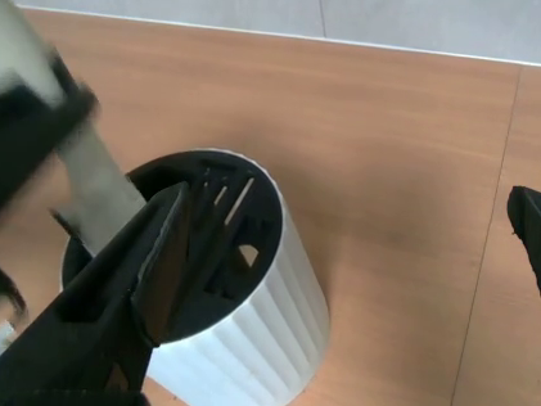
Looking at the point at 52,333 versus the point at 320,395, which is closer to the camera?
the point at 52,333

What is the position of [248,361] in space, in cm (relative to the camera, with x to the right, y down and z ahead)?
(-1.4, 11.1, 29.7)

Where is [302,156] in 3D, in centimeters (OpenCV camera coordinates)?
(4.7, -6.6, 59.2)

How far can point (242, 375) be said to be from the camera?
0.995 feet

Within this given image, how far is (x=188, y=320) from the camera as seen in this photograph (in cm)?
25.6

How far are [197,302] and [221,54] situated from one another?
62.2cm

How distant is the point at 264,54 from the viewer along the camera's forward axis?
29.73 inches

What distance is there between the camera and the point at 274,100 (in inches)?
26.69

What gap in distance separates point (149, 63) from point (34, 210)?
345mm

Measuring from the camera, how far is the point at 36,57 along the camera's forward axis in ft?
0.681

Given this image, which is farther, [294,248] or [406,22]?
[406,22]

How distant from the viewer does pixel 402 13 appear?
0.607 meters

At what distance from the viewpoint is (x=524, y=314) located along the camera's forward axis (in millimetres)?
392

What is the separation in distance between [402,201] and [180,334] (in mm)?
346

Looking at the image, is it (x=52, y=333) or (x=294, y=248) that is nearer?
(x=52, y=333)

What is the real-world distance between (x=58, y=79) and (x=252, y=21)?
1.976 feet

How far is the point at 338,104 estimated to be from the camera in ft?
2.106

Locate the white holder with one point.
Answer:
(251, 330)
